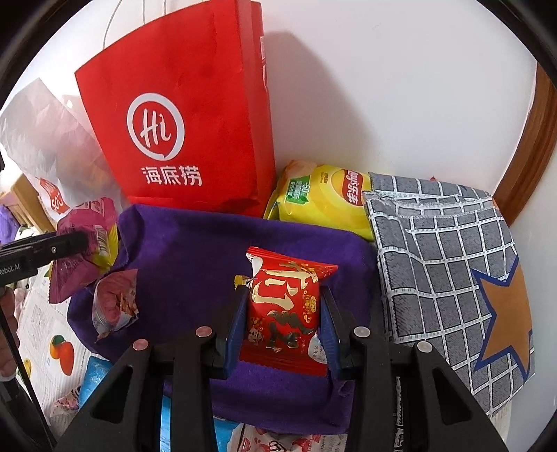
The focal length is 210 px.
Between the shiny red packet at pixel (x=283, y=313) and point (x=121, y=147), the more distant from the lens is point (x=121, y=147).
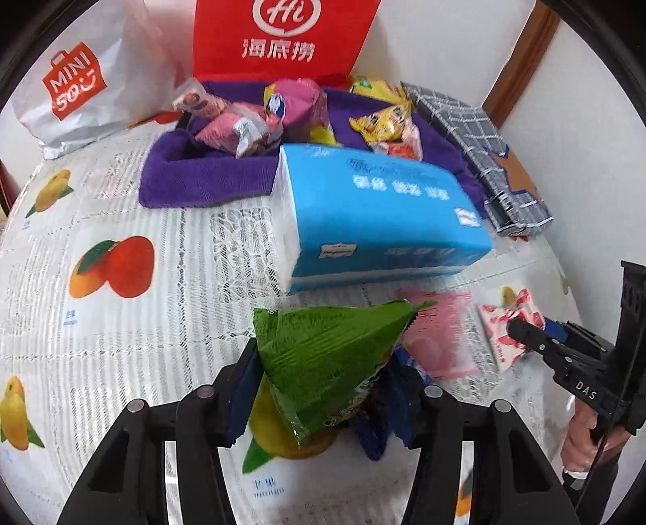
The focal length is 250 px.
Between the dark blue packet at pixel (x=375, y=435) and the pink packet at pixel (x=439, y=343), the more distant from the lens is the pink packet.
